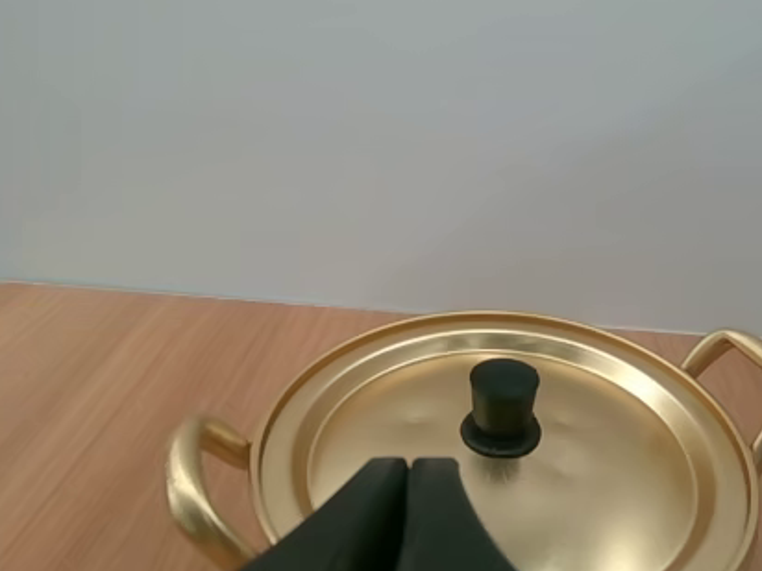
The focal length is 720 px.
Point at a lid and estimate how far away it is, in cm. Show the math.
Position in the image: (611, 477)
Edge pixels: (287, 390), (754, 532)
Apparent size = √((754 − 287)² + (532 − 390)²) = 488 px
True size ≈ 15.7 cm
Distance = focal length × true size ÷ apparent size = 720 × 15.7 ÷ 488 = 23.2 cm
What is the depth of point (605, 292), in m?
0.434
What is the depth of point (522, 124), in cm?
38.2
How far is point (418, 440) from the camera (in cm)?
22.7
